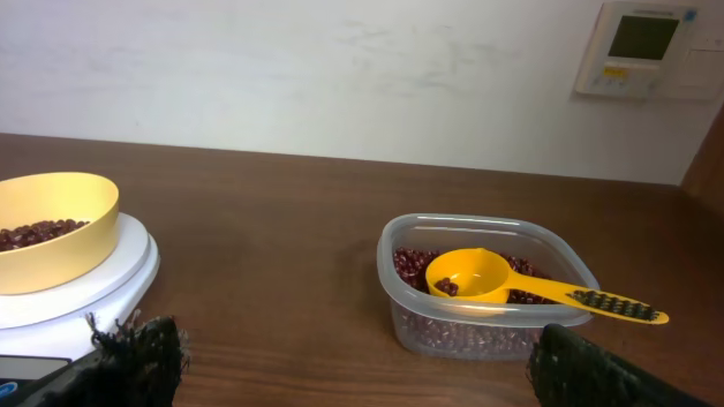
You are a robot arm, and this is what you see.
**Question:** How far back from the lens is point (278, 336)? Give it in cm.
**Answer:** about 30.3cm

**Question:** how far away is point (239, 106) from the camera in this shot
Give it in cm.
**Answer:** about 58.9cm

**Question:** Where along the depth axis is point (708, 376), counting from the camera? Give it in cm.
**Answer:** about 30.3cm

**Question:** Say the depth of point (210, 255). Give it in cm.
**Answer:** about 38.3cm

